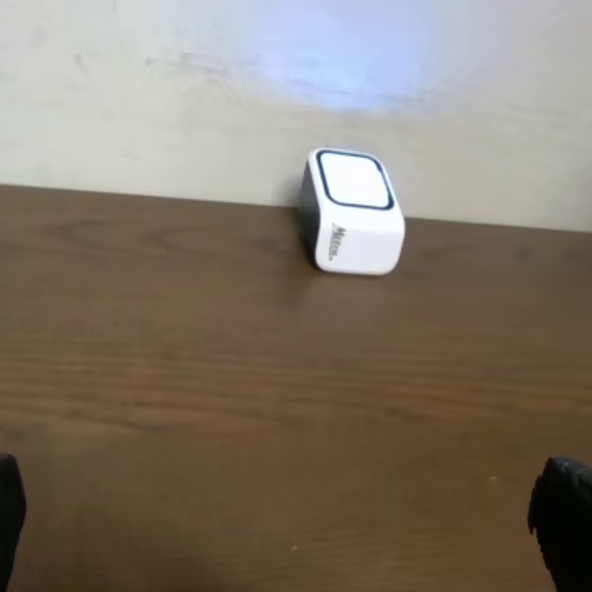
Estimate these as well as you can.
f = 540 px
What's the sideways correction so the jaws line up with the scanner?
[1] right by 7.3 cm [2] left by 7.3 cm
1

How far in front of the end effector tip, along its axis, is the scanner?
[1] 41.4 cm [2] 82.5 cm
1

